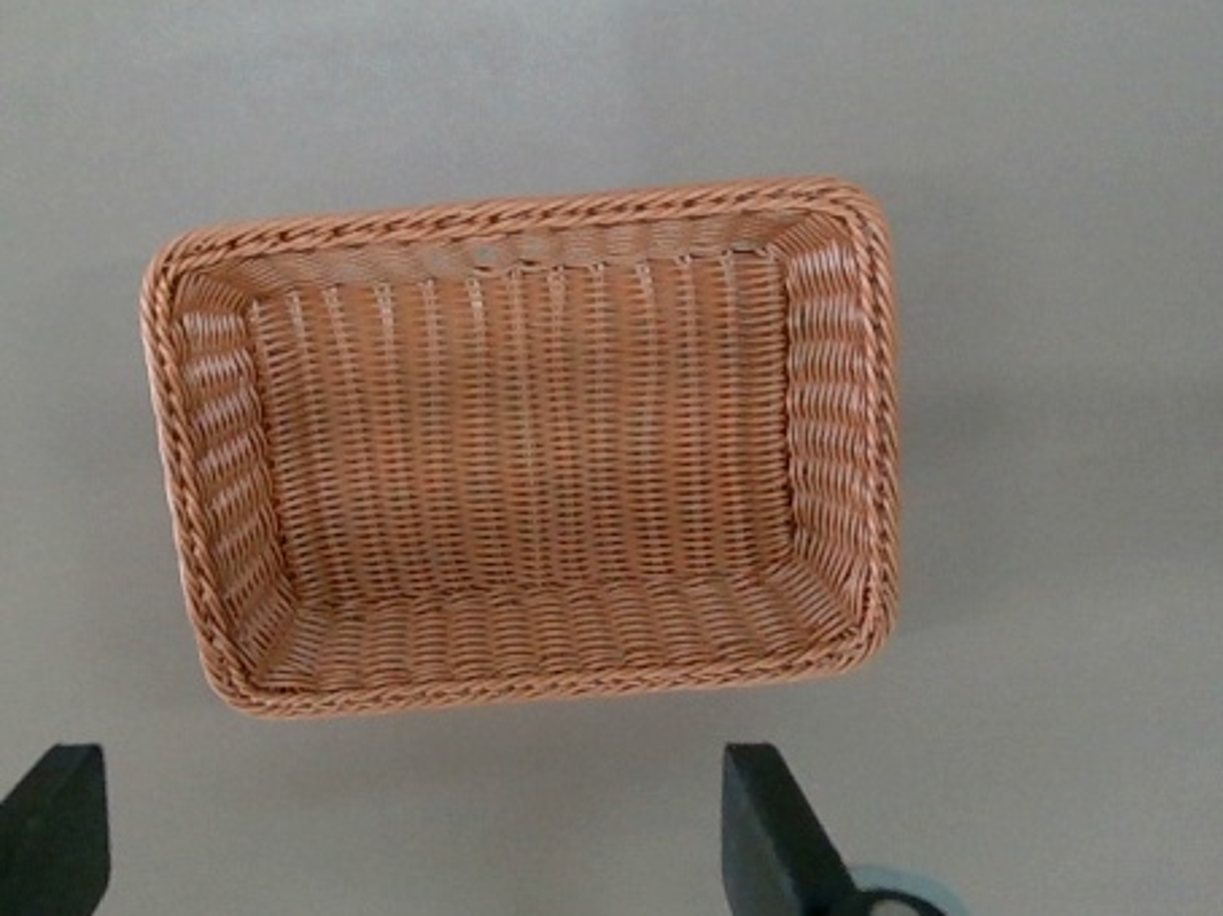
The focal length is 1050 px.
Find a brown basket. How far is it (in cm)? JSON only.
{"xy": [513, 448], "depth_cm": 54.9}
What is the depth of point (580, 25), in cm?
51.3
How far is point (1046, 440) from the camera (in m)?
0.55
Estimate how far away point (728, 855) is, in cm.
14.7
